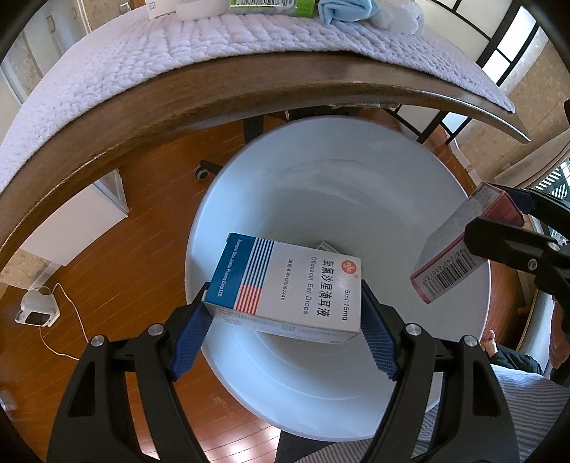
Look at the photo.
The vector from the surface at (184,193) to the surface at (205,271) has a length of 98cm.
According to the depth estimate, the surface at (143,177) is 102cm from the camera.
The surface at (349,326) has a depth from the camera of 9cm.
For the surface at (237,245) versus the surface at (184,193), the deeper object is the surface at (184,193).
